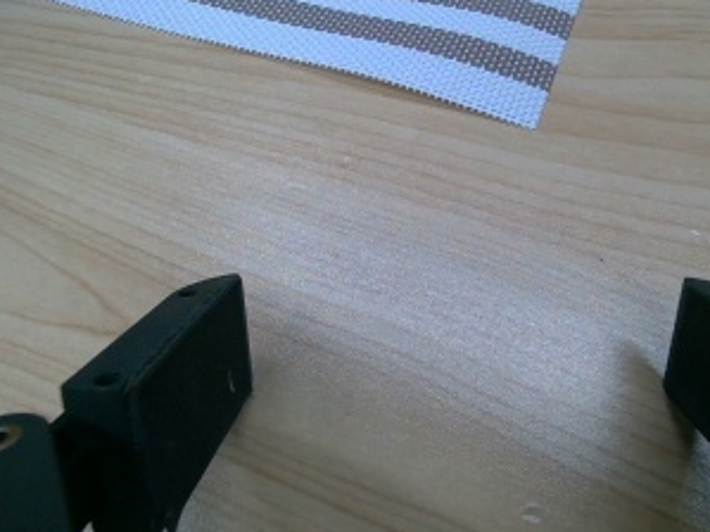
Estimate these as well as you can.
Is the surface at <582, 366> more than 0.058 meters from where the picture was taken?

yes

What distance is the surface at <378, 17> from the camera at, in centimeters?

15.5 centimeters

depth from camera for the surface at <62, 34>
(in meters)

0.163 meters

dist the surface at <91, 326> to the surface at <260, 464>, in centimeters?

4.8 centimeters

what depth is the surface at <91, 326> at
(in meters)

0.116 meters

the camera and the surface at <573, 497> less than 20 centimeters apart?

yes

